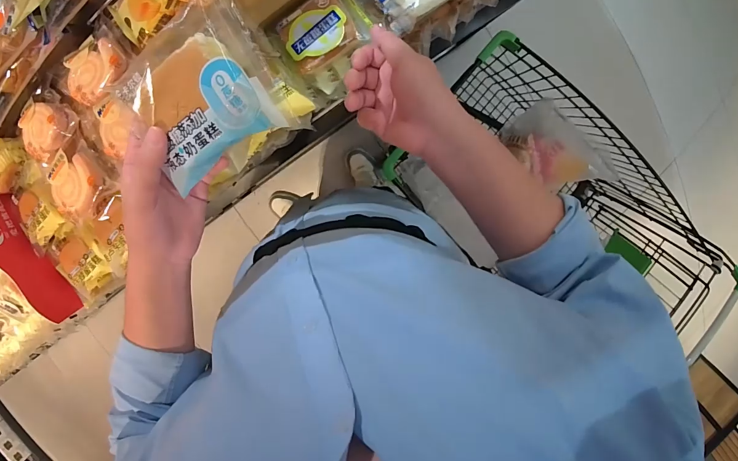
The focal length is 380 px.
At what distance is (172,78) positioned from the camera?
0.230 metres

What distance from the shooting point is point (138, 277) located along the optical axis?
0.288 meters

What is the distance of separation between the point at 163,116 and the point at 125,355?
241 mm

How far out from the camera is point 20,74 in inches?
10.40

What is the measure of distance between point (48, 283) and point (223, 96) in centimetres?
44.2

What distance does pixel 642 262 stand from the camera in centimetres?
77.5

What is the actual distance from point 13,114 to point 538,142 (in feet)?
3.345

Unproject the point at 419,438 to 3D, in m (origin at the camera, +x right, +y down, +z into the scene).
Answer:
(0.032, 0.119, 0.192)

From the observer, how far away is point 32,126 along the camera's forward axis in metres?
0.329

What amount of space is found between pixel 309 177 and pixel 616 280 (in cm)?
124.9

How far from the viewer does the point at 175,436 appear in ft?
0.806

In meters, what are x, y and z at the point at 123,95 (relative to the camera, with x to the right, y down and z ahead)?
(-0.183, -0.099, 0.228)

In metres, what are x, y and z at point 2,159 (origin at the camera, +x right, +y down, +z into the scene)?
(-0.494, -0.080, 0.327)

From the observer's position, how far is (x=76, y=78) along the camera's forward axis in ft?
1.048

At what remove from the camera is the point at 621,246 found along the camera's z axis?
0.838 meters

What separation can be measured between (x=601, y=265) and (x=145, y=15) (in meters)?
0.521

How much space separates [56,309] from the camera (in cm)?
39.3
